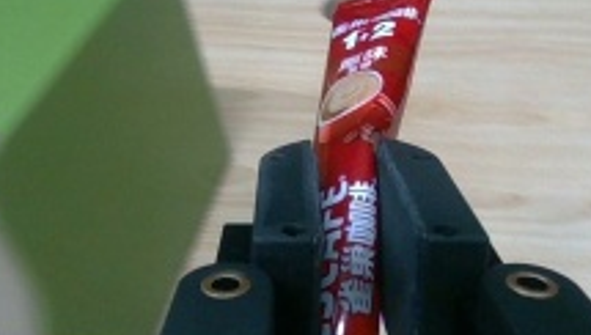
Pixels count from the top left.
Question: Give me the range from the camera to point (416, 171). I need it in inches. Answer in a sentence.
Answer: Point (416, 171) has a depth from the camera of 4in.

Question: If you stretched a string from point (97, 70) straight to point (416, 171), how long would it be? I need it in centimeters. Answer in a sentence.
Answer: The 3D distance between point (97, 70) and point (416, 171) comes to 14cm.

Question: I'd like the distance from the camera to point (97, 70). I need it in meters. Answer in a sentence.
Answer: The estimated depth of point (97, 70) from the camera is 0.20m.

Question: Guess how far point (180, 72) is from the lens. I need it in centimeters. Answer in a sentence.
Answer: Measured from the camera, point (180, 72) is 26cm away.

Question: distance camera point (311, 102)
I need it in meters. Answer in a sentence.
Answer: Looking through the camera, point (311, 102) is about 0.35m away.

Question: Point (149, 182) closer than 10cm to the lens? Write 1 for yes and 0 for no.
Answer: 0

